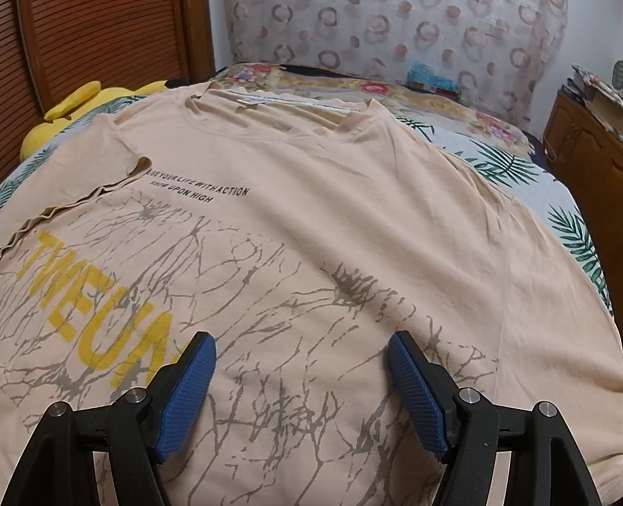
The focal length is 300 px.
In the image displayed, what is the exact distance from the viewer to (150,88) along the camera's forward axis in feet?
2.126

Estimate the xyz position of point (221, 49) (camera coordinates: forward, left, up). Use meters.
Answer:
(1.730, 0.649, 1.509)

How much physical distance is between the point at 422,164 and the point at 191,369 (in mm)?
194

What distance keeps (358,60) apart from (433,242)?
76.17 inches

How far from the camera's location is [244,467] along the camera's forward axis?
8.3 cm

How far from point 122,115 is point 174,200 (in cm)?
22.0

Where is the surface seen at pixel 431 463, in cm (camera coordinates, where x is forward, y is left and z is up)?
(8.1, -4.5, -7.6)

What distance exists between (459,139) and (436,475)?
0.276 meters

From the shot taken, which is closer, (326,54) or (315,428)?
(315,428)

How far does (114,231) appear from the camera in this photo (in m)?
0.159

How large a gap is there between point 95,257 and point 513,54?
2.098 meters

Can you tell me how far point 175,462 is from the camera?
81 millimetres

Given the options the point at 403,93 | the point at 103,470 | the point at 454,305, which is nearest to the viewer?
the point at 103,470

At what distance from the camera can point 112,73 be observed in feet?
2.307

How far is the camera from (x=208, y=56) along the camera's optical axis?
5.464 ft

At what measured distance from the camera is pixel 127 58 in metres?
0.736

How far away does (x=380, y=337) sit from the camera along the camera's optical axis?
0.117 metres

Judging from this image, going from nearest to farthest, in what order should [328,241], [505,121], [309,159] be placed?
1. [328,241]
2. [309,159]
3. [505,121]

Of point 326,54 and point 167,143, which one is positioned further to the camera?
point 326,54

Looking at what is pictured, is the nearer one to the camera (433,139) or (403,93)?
(433,139)

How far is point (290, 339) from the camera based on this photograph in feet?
0.386

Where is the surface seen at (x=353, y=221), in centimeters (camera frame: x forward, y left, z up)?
(16.1, -2.3, 1.7)

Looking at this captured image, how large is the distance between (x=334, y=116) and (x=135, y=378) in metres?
0.249
